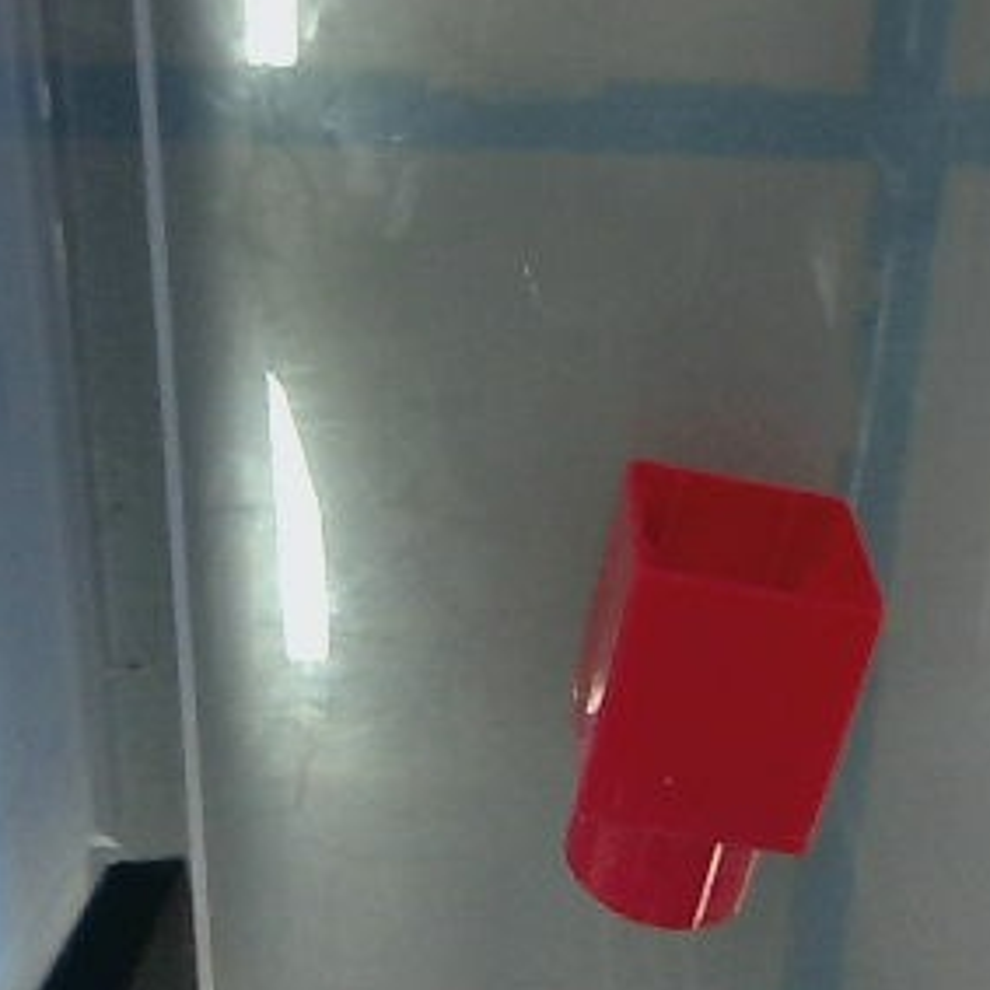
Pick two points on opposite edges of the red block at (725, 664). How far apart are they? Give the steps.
Actual size ≈ 6.0 cm
Endpoints: (661, 930), (770, 484)
Size in the image = sqrt((770 - 661)^2 + (930 - 484)^2) = 459 px
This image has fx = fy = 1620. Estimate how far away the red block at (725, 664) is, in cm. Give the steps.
Distance = focal length * actual size / size in the image = 1620 * 6.0 / 459 = 21.2 cm
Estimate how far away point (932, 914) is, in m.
0.255
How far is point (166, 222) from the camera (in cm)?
21.4
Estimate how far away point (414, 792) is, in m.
0.246
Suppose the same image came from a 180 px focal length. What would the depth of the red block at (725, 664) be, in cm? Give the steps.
Distance = focal length * actual size / size in the image = 180 * 6.0 / 459 = 2.4 cm
